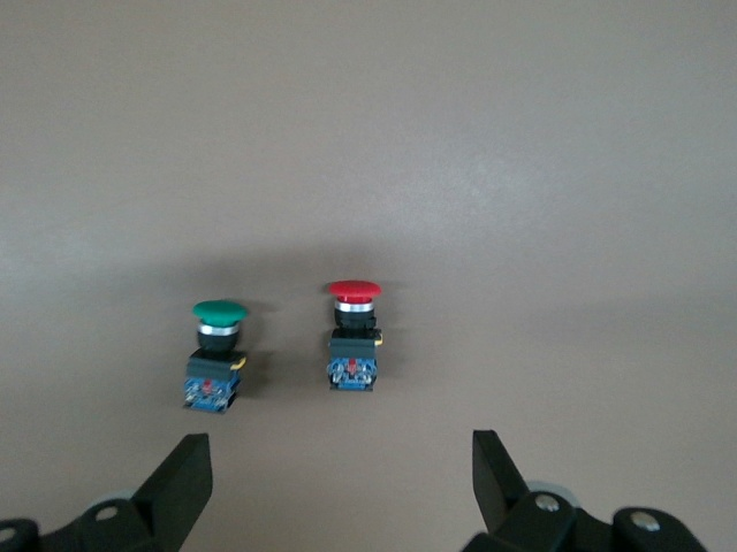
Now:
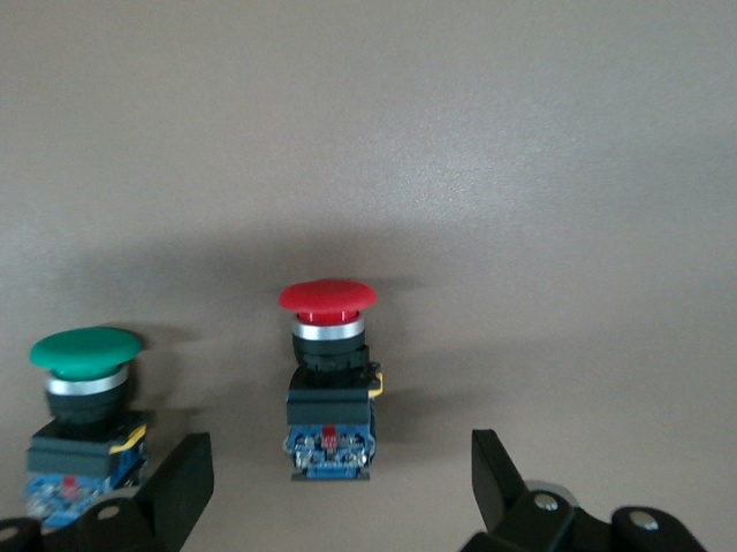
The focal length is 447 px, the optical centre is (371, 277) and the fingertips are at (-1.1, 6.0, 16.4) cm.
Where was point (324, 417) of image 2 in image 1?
[350, 354]
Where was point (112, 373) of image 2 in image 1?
[232, 325]
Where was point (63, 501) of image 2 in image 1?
[203, 394]
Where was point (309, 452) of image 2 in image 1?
[340, 373]
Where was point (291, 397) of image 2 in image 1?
[332, 342]
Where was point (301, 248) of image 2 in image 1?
[340, 260]
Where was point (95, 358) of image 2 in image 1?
[225, 315]
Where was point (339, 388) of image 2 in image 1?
[358, 338]
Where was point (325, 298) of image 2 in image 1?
[353, 289]
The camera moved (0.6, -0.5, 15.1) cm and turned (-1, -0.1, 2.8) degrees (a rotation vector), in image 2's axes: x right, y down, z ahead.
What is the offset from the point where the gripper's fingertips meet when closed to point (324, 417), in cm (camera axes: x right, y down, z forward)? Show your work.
Match in image 1: (350, 354)
Lens distortion: small
Without the rotation = (350, 354) rotated by (1, 0.1, -2.8) degrees = (354, 347)
Disparity in y = 347 − 417 = -70 px
Pixels from centre = 347 − 277 = 70 px
Depth = (focal length × move down − pixels from centre × move ahead) / disparity = (447 × (-0.5) − 70 × 15.1) / (-70) = (-223.5 − 1057) / (-70) = -1280.5 / (-70) = 18.3 cm
Right of the camera = (x − centre x) × depth / focal length = (324 − 371) × 18.3 / 447 = -1.9 cm
Down from the camera = (y − centre y) × depth / focal length = (417 − 277) × 18.3 / 447 = 5.7 cm
Offset = (right, down, depth) − fingertips = (-1.9, 5.7, 18.3) − (-1.1, 6.0, 16.4) = (-0.8, -0.3, 1.9) cm
Would the fingertips close on that exact spot? no
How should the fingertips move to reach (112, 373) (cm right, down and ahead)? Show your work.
Match in image 1: (232, 325)
Lens distortion: small
Without the rotation = (232, 325) rotated by (1, 0.1, -2.8) degrees = (235, 324)
Disparity in x = 235 − 112 = 123 px
Pixels from centre = 235 − 371 = -136 px
Depth = (focal length × move right − pixels from centre × move ahead) / disparity = (447 × 0.6 − (-136) × 15.1) / 123 = (268.2 − (-2053.6)) / 123 = 2321.8 / 123 = 18.9 cm
Right of the camera ≈ -11.1 cm
Down from the camera ≈ 4.1 cm
Offset = (right, down, depth) − fingertips = (-11.1, 4.1, 18.9) − (-1.1, 6.0, 16.4) = (-10.0, -1.9, 2.5) cm
Would the fingertips close on that exact spot? no
